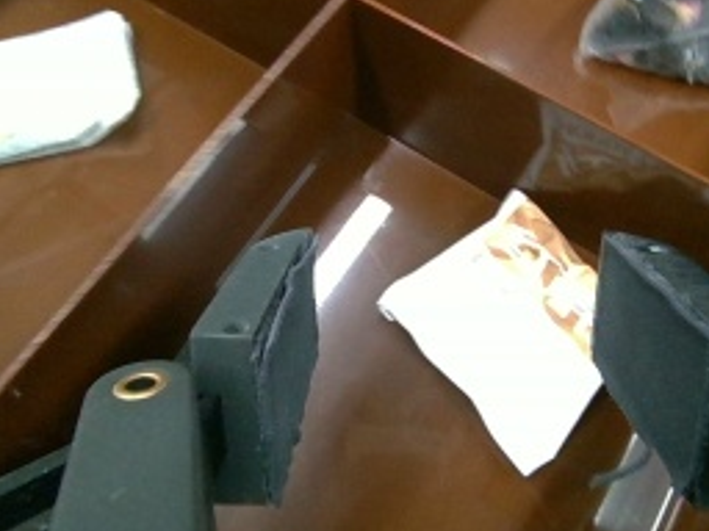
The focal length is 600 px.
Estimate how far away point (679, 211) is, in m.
0.127
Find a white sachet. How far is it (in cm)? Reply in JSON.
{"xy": [505, 341], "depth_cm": 14.3}
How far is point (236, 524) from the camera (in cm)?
13.5
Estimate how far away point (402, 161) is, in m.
0.167
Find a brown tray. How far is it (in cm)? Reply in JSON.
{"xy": [37, 286], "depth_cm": 15.2}
